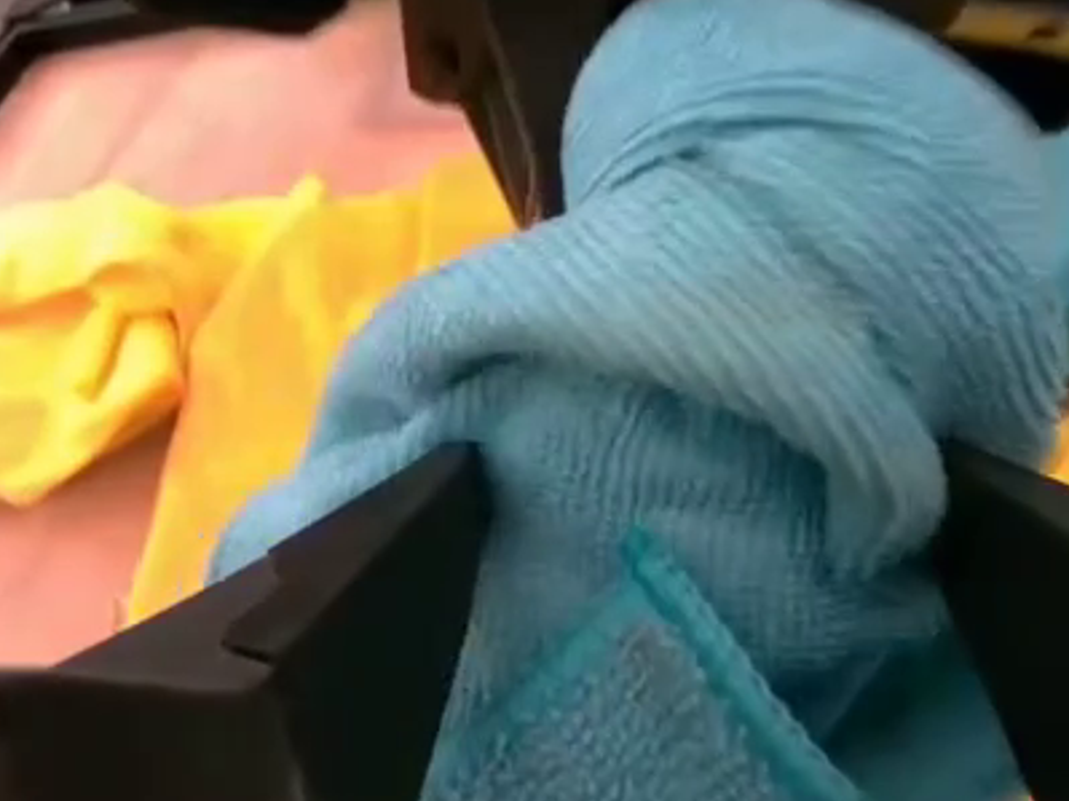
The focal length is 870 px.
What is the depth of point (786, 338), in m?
0.09
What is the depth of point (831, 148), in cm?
9.6
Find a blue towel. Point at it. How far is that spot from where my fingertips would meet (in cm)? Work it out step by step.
Where the fingertips would meet: at (698, 495), depth ~ 11.0 cm
Blue towel: at (772, 312), depth ~ 9.1 cm
Forward = object depth - fingertip depth = 9.1 - 11.0 = -1.9 cm
Right of the fingertips ~ 0.6 cm
Down from the fingertips ~ -2.2 cm
Total distance = sqrt(forward**2 + right**2 + down**2) = sqrt((-1.9)**2 + 0.6**2 + (-2.2)**2) = 3.0 cm
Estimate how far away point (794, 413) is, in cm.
9.0
